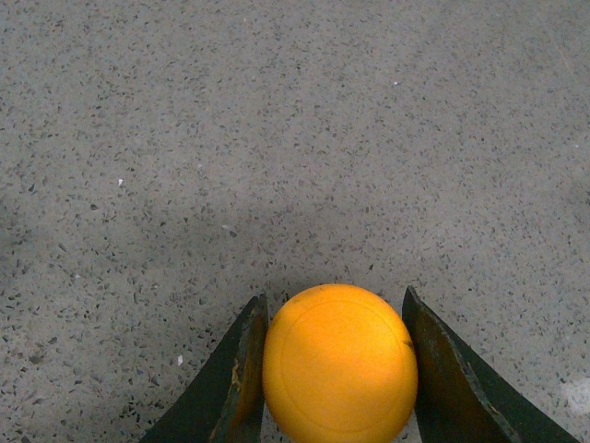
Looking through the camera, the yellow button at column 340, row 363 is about 82 mm away.
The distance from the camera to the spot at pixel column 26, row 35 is 197 mm.
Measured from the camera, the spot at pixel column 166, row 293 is 156 mm away.
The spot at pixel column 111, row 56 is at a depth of 203 mm.
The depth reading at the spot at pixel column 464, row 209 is 210 mm.
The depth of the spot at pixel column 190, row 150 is 188 mm.
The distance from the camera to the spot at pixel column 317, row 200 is 192 mm.
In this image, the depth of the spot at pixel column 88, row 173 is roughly 171 mm.
